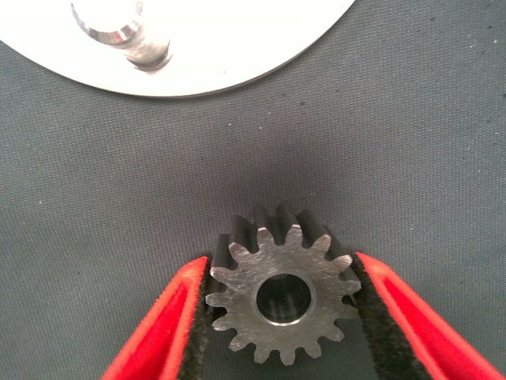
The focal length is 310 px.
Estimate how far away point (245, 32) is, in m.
0.083
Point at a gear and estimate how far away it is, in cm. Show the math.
Position in the image: (285, 272)
Edge pixels: (235, 329), (330, 236)
Size in pixels = √((330 - 235)² + (329 - 236)²) = 133 px
Actual size ≈ 3.6 cm
Distance from the camera = focal length × actual size / size in pixels = 310 × 3.6 / 133 = 8.4 cm
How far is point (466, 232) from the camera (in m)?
0.106
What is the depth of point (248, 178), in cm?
9.8
